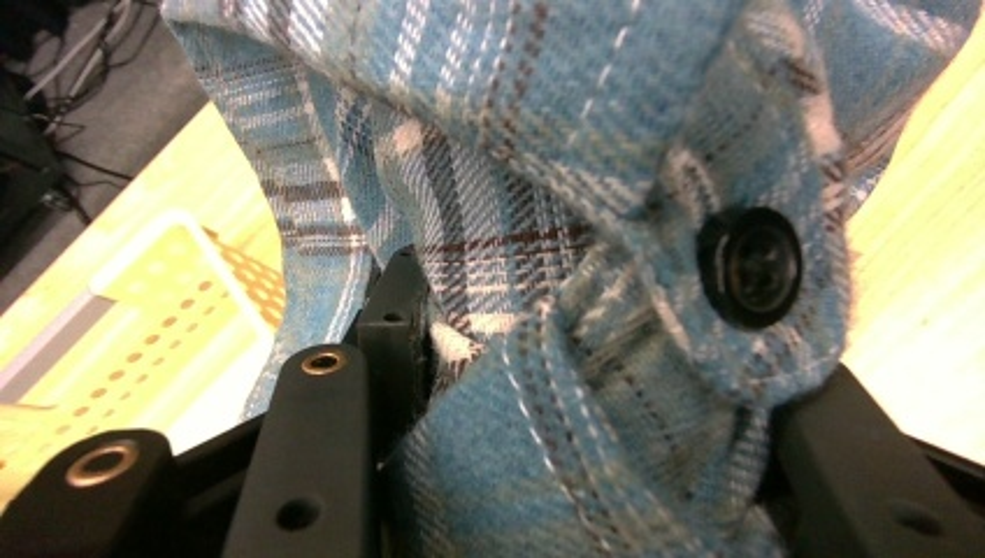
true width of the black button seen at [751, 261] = 12mm.
